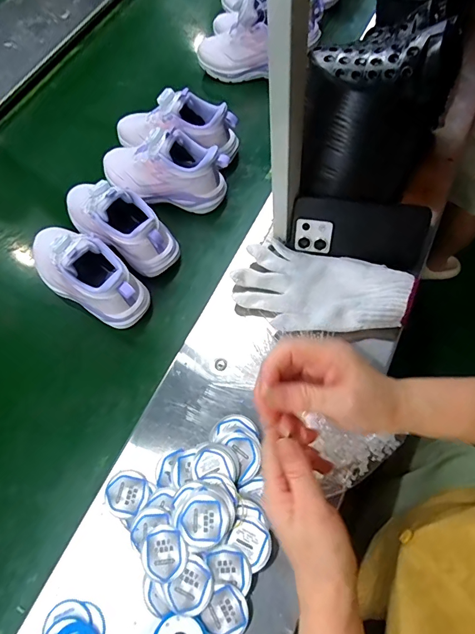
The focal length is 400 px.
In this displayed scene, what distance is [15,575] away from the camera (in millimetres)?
420

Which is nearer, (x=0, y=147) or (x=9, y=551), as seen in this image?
(x=9, y=551)

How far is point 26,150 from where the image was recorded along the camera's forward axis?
70.2 cm

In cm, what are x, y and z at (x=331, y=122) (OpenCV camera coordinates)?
(10.5, -21.6, 43.9)

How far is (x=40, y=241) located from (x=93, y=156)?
0.20 meters

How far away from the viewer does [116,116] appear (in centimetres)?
70.7

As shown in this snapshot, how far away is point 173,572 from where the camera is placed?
1.241 ft

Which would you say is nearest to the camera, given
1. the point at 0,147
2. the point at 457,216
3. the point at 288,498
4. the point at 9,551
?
the point at 288,498

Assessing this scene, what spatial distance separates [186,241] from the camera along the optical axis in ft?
1.98

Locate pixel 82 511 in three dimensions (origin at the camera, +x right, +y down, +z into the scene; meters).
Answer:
(-0.176, 0.220, 0.448)

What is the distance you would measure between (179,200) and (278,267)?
0.20 m

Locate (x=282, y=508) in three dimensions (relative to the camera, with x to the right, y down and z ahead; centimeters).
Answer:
(3.4, 14.2, 29.5)

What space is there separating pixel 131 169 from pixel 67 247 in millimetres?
189

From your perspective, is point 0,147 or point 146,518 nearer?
point 146,518

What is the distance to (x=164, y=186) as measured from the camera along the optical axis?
0.59 m

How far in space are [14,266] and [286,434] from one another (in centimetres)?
51.9

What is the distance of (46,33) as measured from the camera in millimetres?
819

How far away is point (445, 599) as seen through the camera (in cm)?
27.1

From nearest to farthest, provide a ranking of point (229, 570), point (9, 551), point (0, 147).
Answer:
point (229, 570) < point (9, 551) < point (0, 147)

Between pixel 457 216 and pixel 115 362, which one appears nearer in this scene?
pixel 115 362

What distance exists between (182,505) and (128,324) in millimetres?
239

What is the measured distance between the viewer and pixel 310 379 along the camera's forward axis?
0.31 m

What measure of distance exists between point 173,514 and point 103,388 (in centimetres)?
18.4
